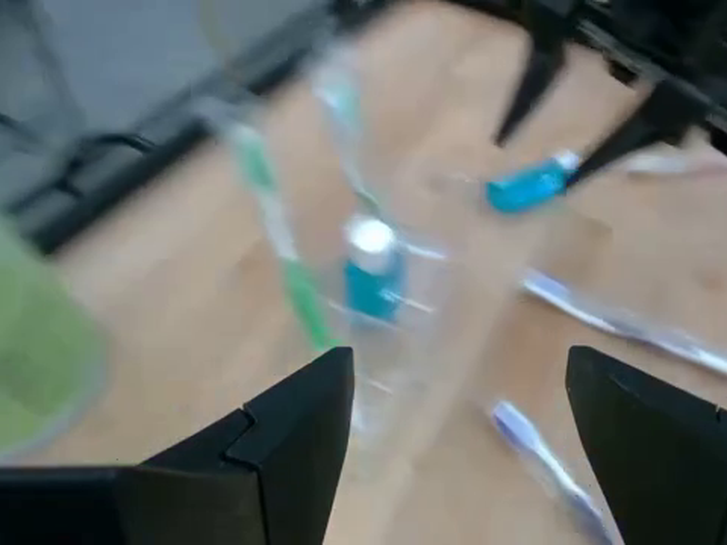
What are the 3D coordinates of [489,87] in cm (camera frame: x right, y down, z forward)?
(13.6, -19.9, 51.6)

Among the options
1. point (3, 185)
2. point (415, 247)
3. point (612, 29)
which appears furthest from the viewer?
point (3, 185)

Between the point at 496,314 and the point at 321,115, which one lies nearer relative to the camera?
the point at 496,314

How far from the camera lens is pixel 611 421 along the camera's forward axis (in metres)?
0.083

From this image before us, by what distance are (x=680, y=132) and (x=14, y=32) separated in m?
2.736

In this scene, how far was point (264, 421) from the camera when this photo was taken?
0.236ft

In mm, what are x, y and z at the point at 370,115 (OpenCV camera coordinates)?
(7, -153, 483)

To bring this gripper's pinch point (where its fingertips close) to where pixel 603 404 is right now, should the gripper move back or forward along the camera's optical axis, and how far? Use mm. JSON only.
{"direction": "back", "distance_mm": 22}

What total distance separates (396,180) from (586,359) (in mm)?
348

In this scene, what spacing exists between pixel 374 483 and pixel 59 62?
2397 mm

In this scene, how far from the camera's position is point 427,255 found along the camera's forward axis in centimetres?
37.7

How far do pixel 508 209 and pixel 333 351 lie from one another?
12.90 inches

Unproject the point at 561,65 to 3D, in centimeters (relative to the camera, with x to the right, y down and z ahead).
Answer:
(11.6, -12.2, 27.8)

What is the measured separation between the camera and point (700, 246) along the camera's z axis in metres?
0.380

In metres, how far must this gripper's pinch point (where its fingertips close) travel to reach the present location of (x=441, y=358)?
0.221

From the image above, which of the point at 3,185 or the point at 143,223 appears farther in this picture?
the point at 3,185

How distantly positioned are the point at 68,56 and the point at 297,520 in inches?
99.93

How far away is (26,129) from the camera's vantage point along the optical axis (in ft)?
6.058

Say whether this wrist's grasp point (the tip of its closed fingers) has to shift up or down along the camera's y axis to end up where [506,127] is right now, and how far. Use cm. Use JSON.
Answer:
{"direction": "up", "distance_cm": 10.6}

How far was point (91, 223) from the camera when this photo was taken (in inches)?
15.47

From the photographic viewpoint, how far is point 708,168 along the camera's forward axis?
43.9 cm

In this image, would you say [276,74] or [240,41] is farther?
[240,41]

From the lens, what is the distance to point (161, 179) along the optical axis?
1.409 ft

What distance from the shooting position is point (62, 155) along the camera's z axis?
1.762m

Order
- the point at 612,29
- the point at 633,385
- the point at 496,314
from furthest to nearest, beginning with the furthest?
1. the point at 496,314
2. the point at 612,29
3. the point at 633,385

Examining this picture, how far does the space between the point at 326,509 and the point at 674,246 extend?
39.9 cm

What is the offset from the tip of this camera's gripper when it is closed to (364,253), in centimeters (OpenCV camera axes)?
(-2.0, -3.1, 17.5)
